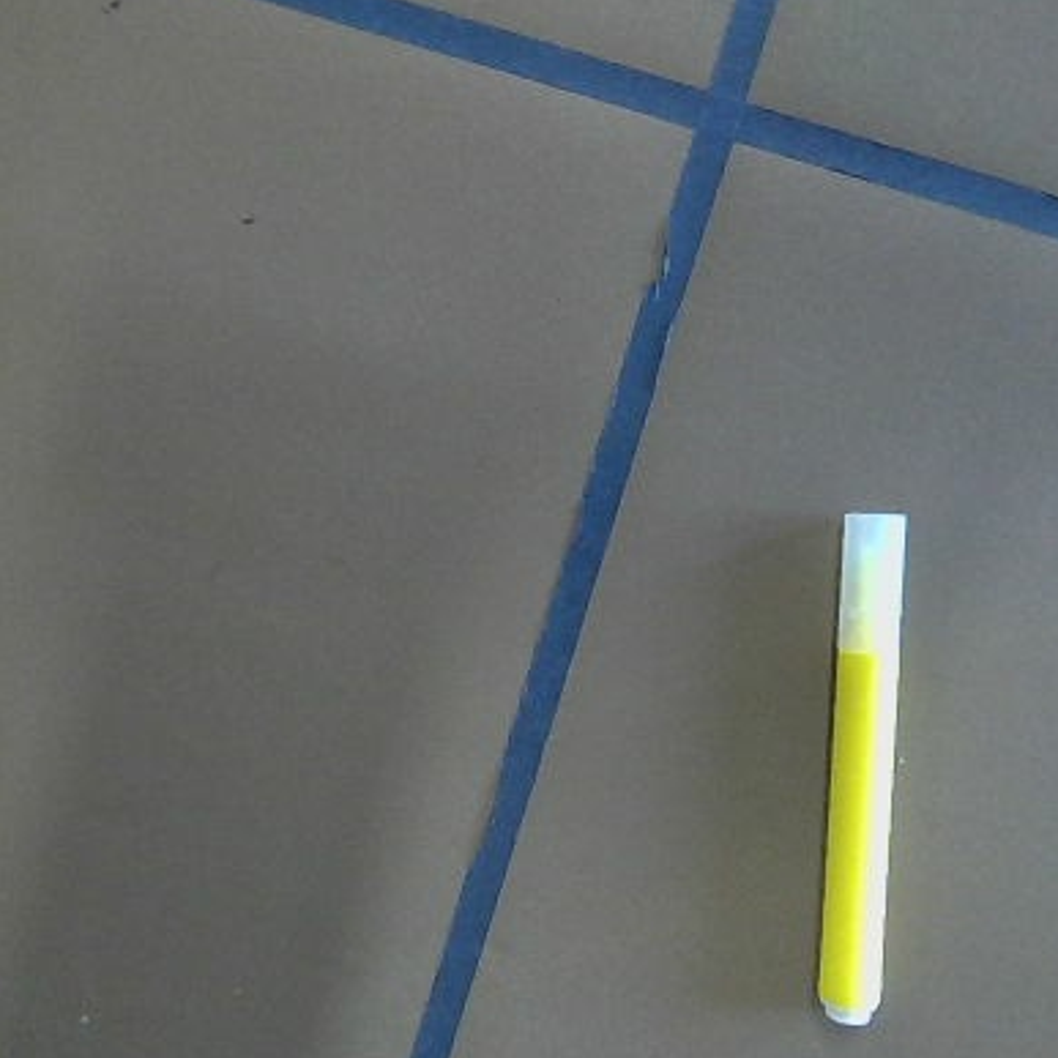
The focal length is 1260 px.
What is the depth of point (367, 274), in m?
0.33
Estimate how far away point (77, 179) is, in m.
0.33
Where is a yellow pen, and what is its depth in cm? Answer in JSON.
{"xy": [865, 788], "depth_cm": 32.8}
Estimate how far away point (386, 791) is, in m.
0.34
